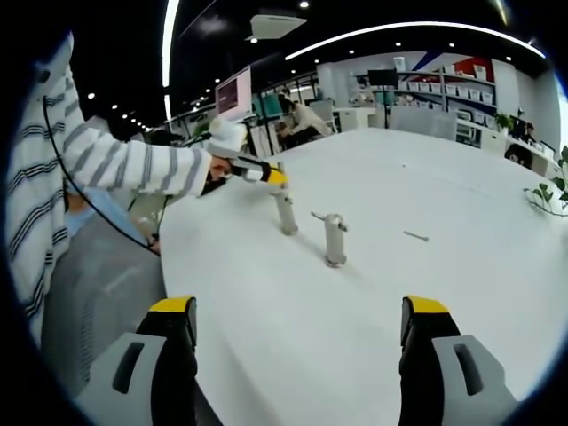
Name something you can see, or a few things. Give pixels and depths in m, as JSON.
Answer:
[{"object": "loose cotter pin", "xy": [416, 236], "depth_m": 0.227}]

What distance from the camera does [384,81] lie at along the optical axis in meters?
2.664

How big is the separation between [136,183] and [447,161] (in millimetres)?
792

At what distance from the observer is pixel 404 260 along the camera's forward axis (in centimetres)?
20.0

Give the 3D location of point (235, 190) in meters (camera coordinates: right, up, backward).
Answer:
(-0.157, 0.071, -0.491)

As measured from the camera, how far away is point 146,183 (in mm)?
251

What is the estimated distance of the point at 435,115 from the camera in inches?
27.20

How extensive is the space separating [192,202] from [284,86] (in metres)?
6.026

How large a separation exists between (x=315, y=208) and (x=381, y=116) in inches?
160.16

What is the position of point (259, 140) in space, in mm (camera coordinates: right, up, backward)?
(-392, 879, -2031)

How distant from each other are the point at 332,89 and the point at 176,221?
6013 mm

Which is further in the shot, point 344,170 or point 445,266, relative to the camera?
point 344,170

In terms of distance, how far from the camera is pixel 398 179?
14.88 inches

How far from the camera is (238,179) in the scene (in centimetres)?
56.4

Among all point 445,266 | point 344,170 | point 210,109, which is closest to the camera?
point 445,266

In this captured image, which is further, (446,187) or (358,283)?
(446,187)

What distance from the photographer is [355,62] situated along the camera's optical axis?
388.9cm

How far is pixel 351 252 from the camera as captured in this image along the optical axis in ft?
0.763
